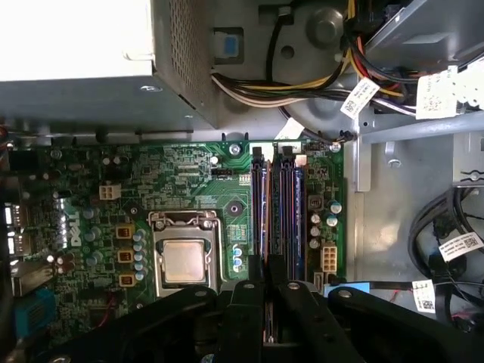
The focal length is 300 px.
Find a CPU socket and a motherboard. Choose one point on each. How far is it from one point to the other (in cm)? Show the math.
CPU socket: at (187, 236), depth ≈ 21.9 cm
Motherboard: at (130, 224), depth ≈ 22.0 cm
Difference in the image plane ≈ 4.3 cm
Depth difference = 22.0 - 21.9 = 0.1 cm
Total distance = √(difference in the image plane² + depth difference²) = √(4.3² + 0.1²) = 4.3 cm
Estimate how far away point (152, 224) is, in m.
0.220
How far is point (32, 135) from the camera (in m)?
0.216
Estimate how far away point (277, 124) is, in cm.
22.3
